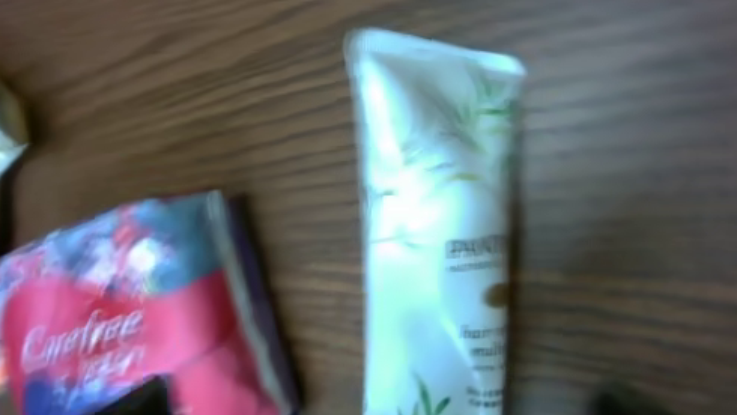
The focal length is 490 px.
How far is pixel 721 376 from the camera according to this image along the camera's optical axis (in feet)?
0.56

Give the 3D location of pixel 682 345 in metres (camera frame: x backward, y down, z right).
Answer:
(-0.173, 0.050, 0.115)

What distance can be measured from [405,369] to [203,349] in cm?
8.0

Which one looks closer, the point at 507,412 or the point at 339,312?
the point at 507,412

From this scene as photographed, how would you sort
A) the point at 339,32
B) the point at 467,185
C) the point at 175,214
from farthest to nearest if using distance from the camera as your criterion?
the point at 339,32
the point at 175,214
the point at 467,185

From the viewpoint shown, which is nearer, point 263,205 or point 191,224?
point 191,224

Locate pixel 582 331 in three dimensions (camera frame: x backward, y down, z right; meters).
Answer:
(-0.186, 0.048, 0.084)

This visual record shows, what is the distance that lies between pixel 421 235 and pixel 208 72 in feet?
0.50

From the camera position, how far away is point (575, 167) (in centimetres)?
18.4

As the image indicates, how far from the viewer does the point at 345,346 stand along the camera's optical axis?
0.741 feet

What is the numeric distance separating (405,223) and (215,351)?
0.10 m

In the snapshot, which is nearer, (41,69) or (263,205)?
(263,205)

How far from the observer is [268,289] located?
240 millimetres

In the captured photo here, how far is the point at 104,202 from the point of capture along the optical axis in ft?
0.91

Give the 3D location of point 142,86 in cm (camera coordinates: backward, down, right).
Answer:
(-26.3, -6.4, -12.0)

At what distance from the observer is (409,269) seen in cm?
15.9

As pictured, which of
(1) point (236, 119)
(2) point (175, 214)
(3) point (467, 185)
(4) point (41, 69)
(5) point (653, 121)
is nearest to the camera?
(3) point (467, 185)

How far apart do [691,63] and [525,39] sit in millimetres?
58

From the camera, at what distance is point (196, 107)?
0.822 feet

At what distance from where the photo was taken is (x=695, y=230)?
17.0 cm

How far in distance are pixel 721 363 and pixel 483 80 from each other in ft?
0.43

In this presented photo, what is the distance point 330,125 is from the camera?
0.730 feet

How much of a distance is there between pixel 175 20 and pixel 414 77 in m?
0.16
